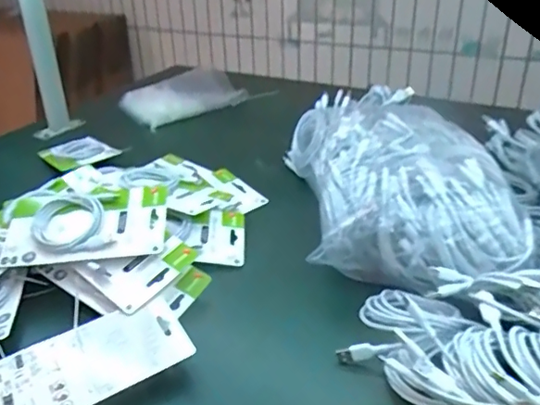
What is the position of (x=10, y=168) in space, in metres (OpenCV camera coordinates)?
(-0.474, -0.063, 0.947)

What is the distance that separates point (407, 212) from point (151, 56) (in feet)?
4.447

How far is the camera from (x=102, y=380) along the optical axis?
459mm

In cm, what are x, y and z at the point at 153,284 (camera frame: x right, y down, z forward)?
(-12.2, 8.5, 55.2)

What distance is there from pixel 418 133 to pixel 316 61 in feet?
3.032

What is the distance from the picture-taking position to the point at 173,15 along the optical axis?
154.3 cm

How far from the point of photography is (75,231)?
24.04 inches

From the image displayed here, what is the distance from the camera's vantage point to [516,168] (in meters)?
0.723

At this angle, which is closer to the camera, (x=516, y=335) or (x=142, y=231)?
(x=516, y=335)

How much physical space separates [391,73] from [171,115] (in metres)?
0.702

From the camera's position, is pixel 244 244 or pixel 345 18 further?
pixel 345 18

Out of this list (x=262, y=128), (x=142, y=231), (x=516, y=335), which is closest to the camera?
(x=516, y=335)

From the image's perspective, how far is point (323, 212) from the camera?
22.23 inches

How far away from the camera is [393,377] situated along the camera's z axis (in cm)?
46.6

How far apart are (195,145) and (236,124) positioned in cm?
9.5

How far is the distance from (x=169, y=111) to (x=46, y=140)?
0.763 feet

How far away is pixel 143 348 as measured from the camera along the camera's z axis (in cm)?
48.7

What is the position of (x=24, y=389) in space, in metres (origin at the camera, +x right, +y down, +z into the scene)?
(-0.217, 0.166, 0.459)

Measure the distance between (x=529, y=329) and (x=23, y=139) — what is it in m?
0.863

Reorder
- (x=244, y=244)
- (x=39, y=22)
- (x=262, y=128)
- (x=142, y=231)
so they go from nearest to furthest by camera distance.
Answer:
(x=142, y=231), (x=244, y=244), (x=39, y=22), (x=262, y=128)

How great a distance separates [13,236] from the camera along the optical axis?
574 millimetres

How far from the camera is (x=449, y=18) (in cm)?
129.1

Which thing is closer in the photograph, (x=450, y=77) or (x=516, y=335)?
(x=516, y=335)
